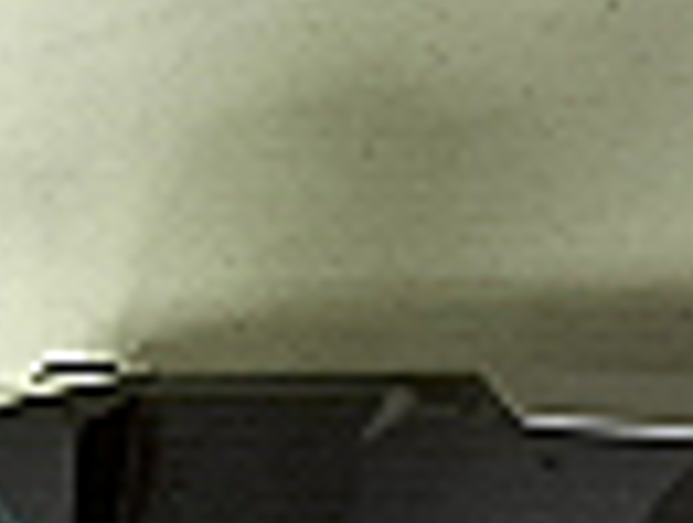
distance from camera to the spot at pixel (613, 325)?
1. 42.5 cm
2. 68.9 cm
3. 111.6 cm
2.
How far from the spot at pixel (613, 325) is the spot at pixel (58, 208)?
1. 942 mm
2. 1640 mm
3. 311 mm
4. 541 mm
4.
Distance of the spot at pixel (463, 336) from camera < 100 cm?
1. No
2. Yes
2.
